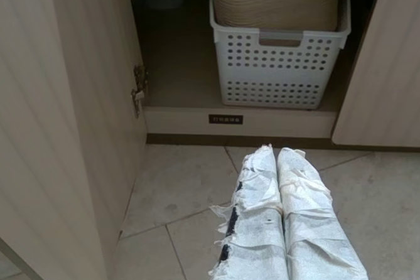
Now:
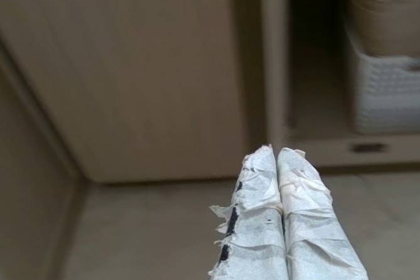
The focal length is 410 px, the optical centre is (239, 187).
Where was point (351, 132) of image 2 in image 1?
[217, 103]
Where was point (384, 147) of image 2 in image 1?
[245, 120]
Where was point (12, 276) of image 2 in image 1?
out of view
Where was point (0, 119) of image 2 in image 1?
out of view
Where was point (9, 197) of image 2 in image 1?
out of view
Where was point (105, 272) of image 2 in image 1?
out of view
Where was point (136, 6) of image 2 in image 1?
out of view
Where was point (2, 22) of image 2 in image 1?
out of view
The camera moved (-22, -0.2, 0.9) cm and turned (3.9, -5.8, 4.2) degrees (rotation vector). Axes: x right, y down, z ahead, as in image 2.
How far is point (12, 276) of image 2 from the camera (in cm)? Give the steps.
Same point in image 1: out of view, so can't triangulate
Estimated depth: about 70.8 cm
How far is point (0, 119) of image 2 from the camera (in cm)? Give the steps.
Same point in image 1: out of view, so can't triangulate
Estimated depth: about 68.8 cm
